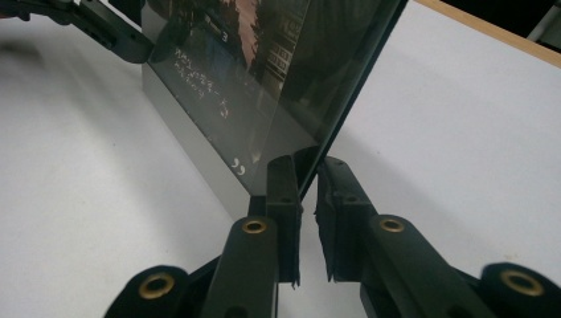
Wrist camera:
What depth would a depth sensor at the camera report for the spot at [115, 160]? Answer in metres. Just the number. 0.174
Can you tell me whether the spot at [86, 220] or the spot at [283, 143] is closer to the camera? spot at [283, 143]
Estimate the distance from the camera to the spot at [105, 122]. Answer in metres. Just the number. 0.192
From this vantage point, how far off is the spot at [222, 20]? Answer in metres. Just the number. 0.110
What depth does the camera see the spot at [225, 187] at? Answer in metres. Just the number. 0.155
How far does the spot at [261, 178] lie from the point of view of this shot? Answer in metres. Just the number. 0.118
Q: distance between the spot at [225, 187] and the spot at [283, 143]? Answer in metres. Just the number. 0.069
